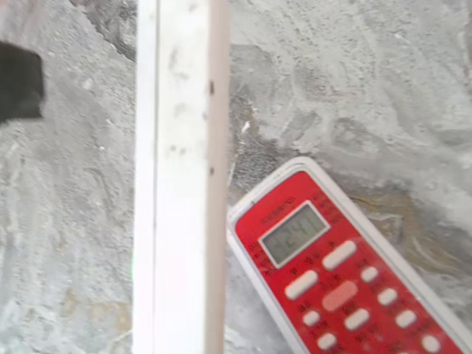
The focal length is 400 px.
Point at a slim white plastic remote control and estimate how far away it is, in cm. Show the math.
Pixel: (176, 163)
Opposite edges: (133, 240), (225, 242)
Span in the image = sqrt((225 - 133)**2 + (242 - 240)**2) = 92 px
Real span ~ 1.6 cm
Depth = focal length * real span / span in the image = 400 * 1.6 / 92 = 7.0 cm
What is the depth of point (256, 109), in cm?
23.4
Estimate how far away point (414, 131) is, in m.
0.182
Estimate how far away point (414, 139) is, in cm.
18.1
